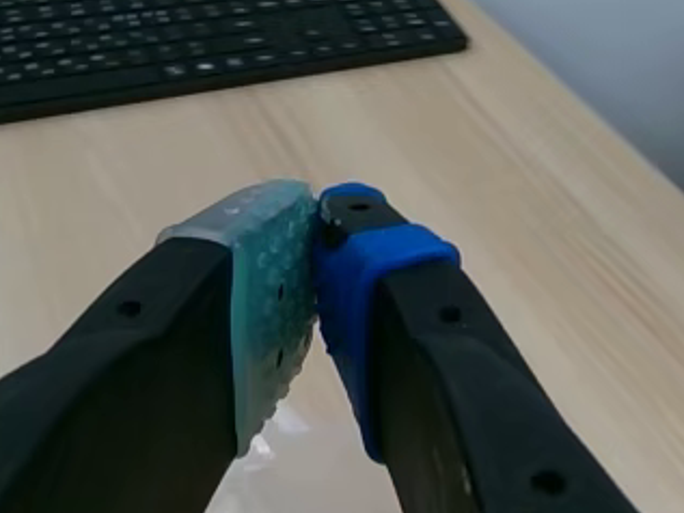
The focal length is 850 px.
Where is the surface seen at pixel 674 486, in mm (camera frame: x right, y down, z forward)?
(142, 98, 357)

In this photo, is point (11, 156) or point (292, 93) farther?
point (292, 93)

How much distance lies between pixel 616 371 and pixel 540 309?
48mm

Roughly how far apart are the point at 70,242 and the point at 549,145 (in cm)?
28.6

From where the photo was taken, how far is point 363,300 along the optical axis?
0.103 meters

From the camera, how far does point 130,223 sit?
1.436ft

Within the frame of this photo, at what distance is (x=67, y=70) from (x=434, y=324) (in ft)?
1.521

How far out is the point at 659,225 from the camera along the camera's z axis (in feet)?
1.562

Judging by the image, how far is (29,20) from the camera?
529mm

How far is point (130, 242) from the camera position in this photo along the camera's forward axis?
0.427 meters

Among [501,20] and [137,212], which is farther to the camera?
[501,20]

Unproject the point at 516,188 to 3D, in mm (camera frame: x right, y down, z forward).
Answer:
(102, -40, 488)

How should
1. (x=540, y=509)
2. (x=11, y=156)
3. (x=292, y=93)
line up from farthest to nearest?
(x=292, y=93) → (x=11, y=156) → (x=540, y=509)

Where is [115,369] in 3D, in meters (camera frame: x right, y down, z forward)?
(-0.021, 0.010, 0.081)

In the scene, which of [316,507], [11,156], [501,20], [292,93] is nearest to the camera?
[316,507]

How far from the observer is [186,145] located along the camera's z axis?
48.4cm

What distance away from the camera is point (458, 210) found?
0.469 m

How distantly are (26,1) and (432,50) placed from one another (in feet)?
0.876

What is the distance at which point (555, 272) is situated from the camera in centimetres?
44.2

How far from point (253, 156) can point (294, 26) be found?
127 millimetres

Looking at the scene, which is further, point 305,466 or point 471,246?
point 471,246

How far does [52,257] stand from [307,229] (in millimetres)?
322

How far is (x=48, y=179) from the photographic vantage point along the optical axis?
45.4 centimetres
